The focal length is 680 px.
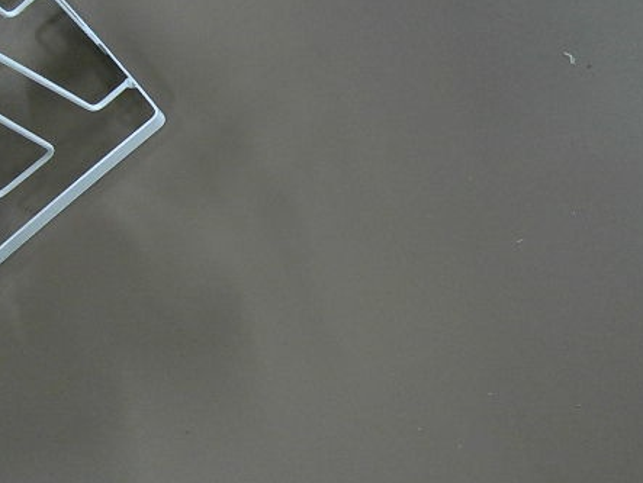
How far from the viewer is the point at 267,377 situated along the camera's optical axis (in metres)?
0.370

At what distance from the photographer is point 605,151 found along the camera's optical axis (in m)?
0.367

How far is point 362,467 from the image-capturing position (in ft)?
1.182

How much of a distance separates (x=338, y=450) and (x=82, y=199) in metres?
0.202

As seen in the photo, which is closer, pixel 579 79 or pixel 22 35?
pixel 579 79

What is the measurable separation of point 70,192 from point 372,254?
173 millimetres

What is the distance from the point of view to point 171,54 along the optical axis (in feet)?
1.289

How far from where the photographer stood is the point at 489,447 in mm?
356

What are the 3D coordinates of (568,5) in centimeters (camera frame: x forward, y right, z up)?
(37.7, 13.9, 13.3)

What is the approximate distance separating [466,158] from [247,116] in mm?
126

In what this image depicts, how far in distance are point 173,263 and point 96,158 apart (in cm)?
7.7

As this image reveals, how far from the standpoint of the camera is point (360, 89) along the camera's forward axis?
38.2 centimetres

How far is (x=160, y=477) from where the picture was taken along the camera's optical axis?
1.210ft

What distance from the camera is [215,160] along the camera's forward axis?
0.385 m

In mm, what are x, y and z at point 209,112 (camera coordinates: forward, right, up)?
(388, -65, 75)

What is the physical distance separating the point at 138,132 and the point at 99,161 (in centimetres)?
2.7

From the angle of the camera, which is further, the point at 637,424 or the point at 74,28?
the point at 74,28

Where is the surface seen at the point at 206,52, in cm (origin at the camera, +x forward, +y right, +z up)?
(39.1, -6.7, 11.0)

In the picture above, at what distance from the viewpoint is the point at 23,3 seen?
395 millimetres

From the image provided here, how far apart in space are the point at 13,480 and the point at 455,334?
256 mm
